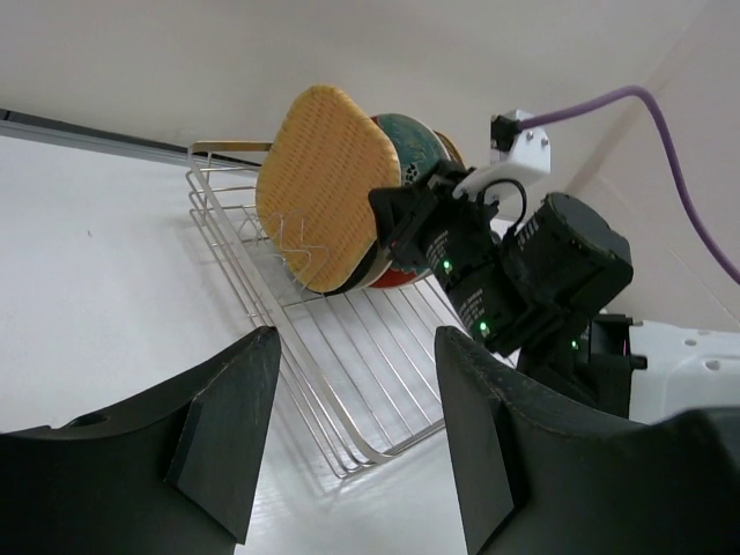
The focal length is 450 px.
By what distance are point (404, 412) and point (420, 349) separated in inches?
4.05

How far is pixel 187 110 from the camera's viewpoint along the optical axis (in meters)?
0.63

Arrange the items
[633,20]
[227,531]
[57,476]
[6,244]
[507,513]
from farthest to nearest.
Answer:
[633,20]
[6,244]
[227,531]
[507,513]
[57,476]

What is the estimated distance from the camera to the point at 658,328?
31.9 centimetres

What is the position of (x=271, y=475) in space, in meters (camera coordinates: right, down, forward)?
(-0.093, 0.174, 0.409)

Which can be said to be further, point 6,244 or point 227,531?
point 6,244

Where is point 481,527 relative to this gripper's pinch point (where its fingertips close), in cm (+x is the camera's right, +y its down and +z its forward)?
(2.7, 3.2, -6.0)

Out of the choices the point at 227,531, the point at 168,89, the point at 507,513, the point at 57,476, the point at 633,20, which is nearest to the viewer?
the point at 57,476

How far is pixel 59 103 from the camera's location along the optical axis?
57.7cm

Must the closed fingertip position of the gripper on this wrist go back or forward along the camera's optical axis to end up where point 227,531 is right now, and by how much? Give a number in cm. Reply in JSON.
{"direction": "back", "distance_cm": 5.3}

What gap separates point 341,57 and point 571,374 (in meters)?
0.54

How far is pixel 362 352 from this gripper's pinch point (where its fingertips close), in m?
0.41

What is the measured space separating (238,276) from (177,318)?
0.310ft

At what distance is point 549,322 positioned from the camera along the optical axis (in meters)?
0.31

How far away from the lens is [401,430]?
0.50 meters

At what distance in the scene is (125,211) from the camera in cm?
53.5

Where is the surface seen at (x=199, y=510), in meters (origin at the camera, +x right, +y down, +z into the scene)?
(-0.032, 0.041, 0.082)

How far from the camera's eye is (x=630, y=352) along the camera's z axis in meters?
0.31

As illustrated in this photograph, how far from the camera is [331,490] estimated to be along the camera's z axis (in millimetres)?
425

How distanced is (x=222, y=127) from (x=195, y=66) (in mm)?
94

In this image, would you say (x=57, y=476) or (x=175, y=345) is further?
(x=175, y=345)

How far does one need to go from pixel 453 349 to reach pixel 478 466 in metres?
0.03

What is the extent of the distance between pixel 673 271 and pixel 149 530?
0.96 m

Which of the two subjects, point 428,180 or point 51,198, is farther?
point 51,198

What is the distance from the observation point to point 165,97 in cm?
61.1

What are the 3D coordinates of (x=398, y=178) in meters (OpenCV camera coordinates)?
(0.024, -0.102, 0.439)

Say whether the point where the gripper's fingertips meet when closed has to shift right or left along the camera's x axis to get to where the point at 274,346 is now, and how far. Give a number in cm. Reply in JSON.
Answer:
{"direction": "left", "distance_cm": 2.5}
